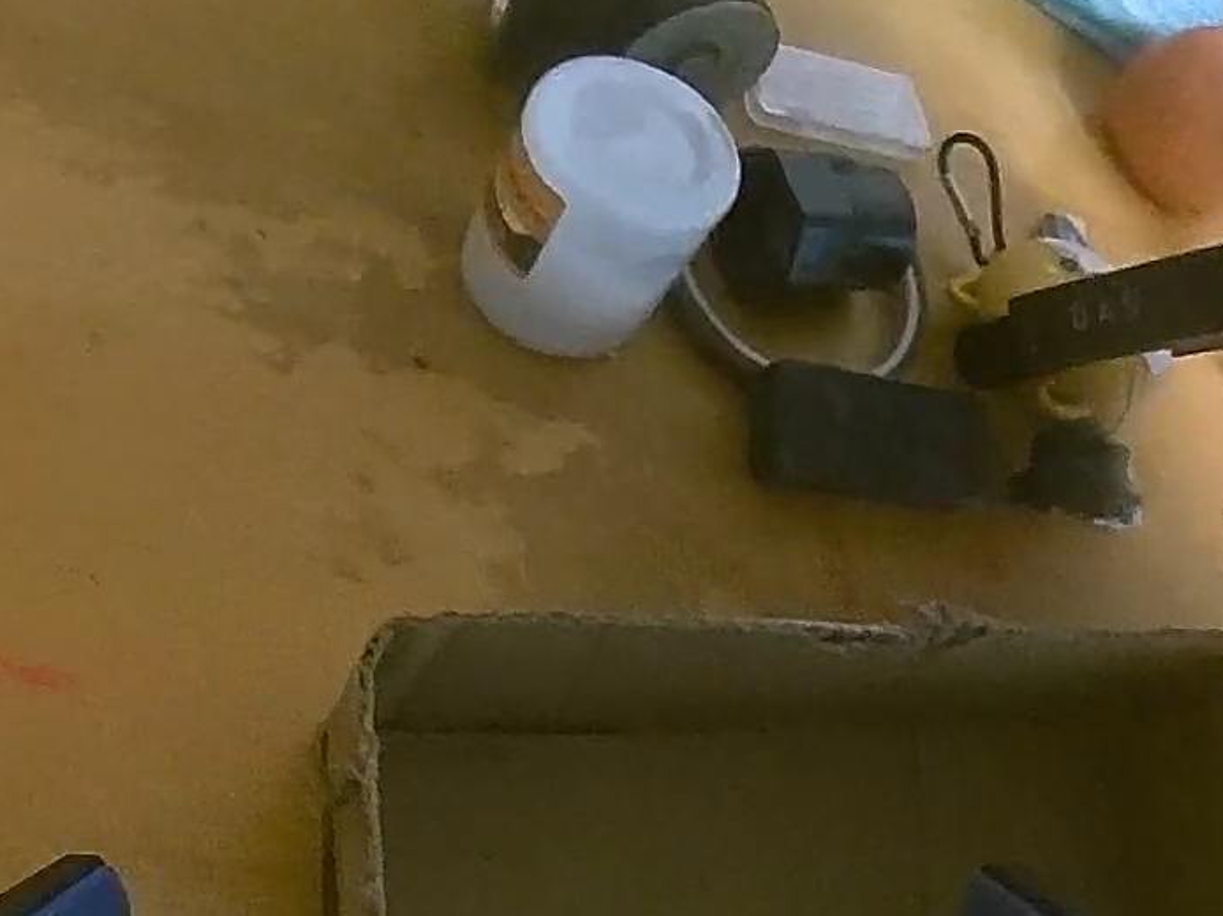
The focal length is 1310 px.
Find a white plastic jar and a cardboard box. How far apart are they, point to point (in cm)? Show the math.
White plastic jar: at (612, 189), depth ≈ 29.2 cm
Cardboard box: at (651, 879), depth ≈ 29.3 cm
Offset in the image plane ≈ 15.8 cm
Depth offset = 29.3 - 29.2 = 0.1 cm
Total distance = √(offset in the image plane² + depth offset²) = √(15.8² + 0.1²) = 15.8 cm
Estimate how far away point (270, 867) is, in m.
0.270
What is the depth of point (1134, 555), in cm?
38.8
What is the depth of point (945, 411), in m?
0.353
